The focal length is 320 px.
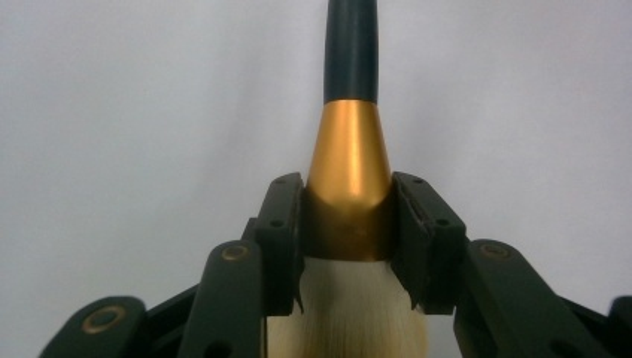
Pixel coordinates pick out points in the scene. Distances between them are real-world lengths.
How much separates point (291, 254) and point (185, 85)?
0.11 meters

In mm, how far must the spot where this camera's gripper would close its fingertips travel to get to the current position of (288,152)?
44

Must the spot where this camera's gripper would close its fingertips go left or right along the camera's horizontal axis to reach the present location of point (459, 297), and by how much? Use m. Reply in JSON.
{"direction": "right", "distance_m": 0.021}

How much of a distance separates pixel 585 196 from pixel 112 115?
0.23 meters

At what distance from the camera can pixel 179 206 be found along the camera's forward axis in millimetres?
137

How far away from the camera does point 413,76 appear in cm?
16.0

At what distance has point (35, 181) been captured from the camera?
5.09 inches

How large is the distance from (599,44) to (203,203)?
0.23 meters

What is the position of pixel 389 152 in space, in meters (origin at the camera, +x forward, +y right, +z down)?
(0.154, 0.035, -0.013)

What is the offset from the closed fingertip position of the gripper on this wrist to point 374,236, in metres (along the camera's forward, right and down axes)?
(-0.034, 0.005, 0.007)

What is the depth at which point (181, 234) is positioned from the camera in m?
0.14

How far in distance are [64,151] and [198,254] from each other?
69 mm

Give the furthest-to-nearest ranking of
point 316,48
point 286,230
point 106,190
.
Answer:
point 316,48 > point 106,190 > point 286,230

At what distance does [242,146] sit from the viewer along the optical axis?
144 millimetres

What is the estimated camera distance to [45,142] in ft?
0.43

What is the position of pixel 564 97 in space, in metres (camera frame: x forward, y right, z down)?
(0.173, 0.134, -0.044)

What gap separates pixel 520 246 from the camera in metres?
0.16

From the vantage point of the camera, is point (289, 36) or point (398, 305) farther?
point (289, 36)

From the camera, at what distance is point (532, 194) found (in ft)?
0.54

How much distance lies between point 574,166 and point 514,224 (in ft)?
0.16

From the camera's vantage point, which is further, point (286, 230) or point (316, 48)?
point (316, 48)

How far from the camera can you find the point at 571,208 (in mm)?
168

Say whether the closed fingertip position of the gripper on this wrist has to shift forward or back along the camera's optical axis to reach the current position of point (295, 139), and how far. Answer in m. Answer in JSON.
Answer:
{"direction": "forward", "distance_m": 0.034}

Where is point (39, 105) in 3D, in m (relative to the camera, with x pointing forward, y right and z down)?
(0.132, -0.114, -0.031)

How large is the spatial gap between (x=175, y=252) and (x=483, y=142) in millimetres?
154

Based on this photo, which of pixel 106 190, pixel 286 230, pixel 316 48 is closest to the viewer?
pixel 286 230

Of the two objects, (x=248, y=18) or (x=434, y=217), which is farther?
(x=248, y=18)
